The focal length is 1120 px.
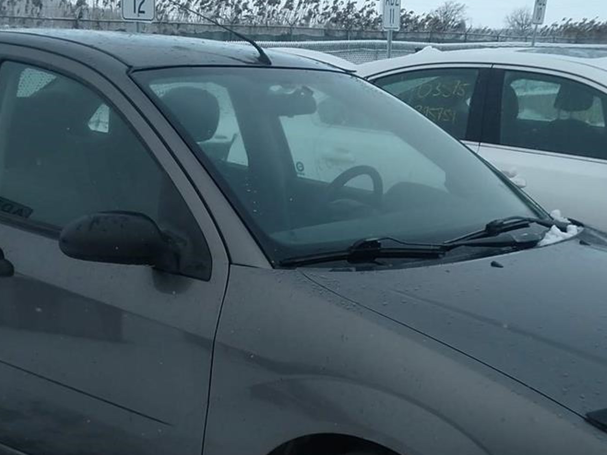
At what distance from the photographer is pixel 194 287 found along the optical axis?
317 centimetres

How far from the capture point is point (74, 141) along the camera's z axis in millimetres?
3611

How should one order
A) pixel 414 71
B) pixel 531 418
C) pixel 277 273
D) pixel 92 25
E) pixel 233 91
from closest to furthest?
pixel 531 418 < pixel 277 273 < pixel 233 91 < pixel 414 71 < pixel 92 25

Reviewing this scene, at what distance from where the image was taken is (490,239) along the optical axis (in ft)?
11.6

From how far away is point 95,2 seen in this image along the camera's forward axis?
77.5 feet

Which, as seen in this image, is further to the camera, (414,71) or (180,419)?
(414,71)

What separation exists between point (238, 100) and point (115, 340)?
93 centimetres

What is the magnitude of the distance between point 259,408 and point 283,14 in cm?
2563

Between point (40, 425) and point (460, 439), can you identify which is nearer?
point (460, 439)

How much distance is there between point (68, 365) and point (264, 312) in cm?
77

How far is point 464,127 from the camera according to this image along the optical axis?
20.5ft

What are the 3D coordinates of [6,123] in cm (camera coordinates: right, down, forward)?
(-99, -35, 379)

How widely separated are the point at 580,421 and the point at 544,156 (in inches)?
141

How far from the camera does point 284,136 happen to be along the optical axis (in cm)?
372

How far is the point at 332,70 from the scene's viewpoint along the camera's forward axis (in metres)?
4.35

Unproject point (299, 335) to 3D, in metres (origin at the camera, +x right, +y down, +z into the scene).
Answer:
(-0.01, 0.29, 2.94)

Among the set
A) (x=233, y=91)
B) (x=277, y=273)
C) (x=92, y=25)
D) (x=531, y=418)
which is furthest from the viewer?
(x=92, y=25)

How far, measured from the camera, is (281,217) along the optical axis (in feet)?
10.8

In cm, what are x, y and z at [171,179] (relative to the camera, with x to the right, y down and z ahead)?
(-39, -14, 331)

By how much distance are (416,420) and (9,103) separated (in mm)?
1912

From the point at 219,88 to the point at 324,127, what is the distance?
1.31ft

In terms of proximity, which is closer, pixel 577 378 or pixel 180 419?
pixel 577 378

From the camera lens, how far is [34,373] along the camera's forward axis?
3.54 metres
